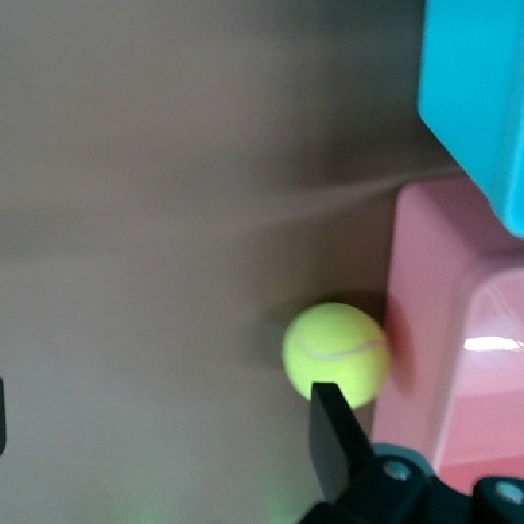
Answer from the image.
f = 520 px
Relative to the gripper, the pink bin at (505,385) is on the right.
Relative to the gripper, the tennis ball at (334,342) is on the right.
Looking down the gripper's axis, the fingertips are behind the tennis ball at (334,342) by 16.6cm.
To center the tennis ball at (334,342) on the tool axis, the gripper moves 10.2cm to the right and 5.0cm down.
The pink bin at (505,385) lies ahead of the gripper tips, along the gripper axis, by 24.4cm.
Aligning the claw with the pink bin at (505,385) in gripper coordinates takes 26.6cm to the right and 11.9cm down.
